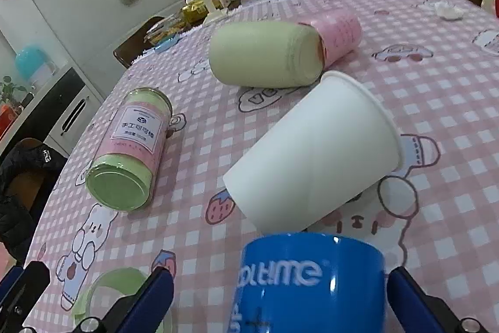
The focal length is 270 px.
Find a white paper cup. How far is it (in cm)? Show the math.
Location: (337, 141)
Edge pixels: (255, 226), (379, 102)
Size in the image = sqrt((379 - 255)**2 + (226 - 102)**2) = 175 px
True size ~ 8.9 cm
Distance from the camera = focal length * true size / size in the image = 270 * 8.9 / 175 = 13.7 cm
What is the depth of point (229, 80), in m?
0.28
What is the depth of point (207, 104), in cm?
31.4
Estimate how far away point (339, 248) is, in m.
0.09
